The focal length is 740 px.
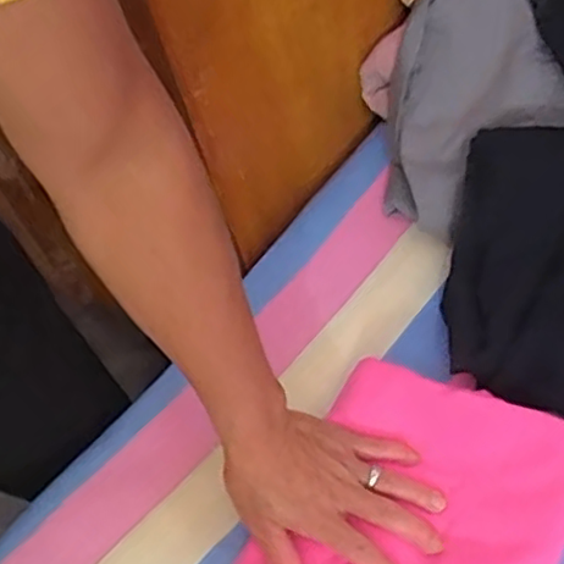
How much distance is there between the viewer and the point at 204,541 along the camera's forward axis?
1.680 ft

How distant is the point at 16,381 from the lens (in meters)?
0.546

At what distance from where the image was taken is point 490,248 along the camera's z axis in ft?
1.824

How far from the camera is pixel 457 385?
1.693 ft

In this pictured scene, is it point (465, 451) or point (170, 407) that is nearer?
point (465, 451)

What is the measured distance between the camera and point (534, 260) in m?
0.526

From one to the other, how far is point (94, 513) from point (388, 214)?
1.075ft

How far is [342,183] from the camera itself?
674 millimetres

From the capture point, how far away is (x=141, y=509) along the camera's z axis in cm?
54.8

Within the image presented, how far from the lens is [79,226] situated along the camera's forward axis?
41.1 cm

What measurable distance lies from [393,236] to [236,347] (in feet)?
0.755

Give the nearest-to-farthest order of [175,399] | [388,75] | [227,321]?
[227,321]
[175,399]
[388,75]

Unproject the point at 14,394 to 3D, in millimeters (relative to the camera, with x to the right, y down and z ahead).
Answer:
(-180, 81, 548)

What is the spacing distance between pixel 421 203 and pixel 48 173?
12.44 inches

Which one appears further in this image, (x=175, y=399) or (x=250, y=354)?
(x=175, y=399)

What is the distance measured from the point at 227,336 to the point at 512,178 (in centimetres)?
26.0

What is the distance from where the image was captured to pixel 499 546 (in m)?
0.453

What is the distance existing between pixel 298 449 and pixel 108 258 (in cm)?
16.6

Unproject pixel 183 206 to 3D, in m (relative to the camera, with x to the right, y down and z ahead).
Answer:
(-0.046, -0.035, 0.400)

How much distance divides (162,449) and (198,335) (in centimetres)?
15.8

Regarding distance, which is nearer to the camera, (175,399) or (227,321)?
(227,321)

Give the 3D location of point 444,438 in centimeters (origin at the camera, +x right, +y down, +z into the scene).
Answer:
(11.3, 10.9, 49.9)

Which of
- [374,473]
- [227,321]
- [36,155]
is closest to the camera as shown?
[36,155]
